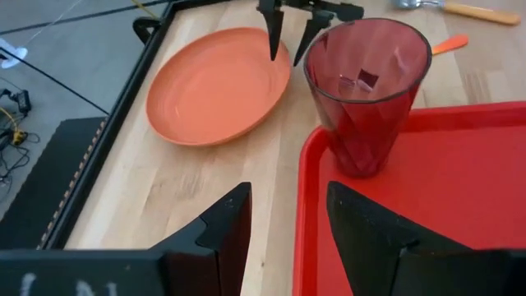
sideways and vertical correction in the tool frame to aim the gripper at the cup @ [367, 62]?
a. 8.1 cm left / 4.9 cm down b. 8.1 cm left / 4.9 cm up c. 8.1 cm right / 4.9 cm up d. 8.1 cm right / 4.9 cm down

c

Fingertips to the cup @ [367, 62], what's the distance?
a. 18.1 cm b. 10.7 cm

a

